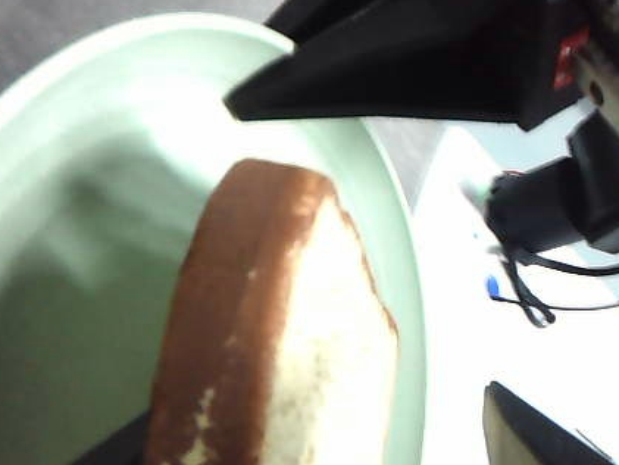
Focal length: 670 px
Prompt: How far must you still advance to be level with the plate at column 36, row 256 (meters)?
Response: 0.024 meters.

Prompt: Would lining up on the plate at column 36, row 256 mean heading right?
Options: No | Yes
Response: No

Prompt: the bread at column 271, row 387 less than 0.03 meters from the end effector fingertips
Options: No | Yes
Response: No

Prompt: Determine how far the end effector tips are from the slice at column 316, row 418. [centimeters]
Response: 2.6 centimeters.

